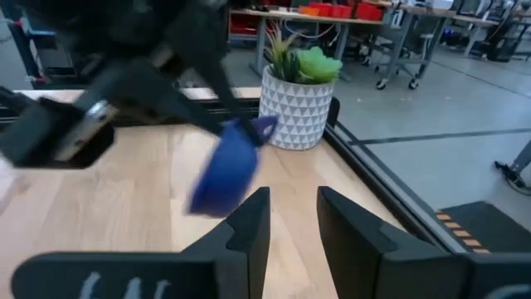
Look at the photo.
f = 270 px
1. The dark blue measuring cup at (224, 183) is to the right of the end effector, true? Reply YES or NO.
NO.
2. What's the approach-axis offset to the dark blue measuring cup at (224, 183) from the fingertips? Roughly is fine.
About 2 cm.
